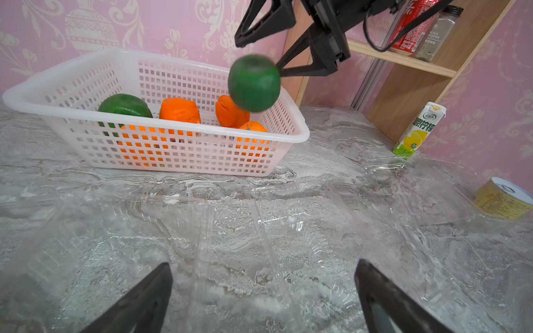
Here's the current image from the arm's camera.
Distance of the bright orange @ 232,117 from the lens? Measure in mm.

Its depth is about 388 millimeters.

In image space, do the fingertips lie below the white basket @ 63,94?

Yes.

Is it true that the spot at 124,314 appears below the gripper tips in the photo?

Yes.

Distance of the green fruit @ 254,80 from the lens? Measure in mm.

Its depth is about 227 millimeters.

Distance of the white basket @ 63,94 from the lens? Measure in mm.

Its depth is about 241 millimeters.

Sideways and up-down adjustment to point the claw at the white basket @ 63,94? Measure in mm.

259 millimeters to the left and 54 millimeters up to line up with the white basket @ 63,94.

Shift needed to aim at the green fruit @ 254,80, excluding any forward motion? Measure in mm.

About 12 millimeters to the left and 70 millimeters up.

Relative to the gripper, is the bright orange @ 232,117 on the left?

Yes

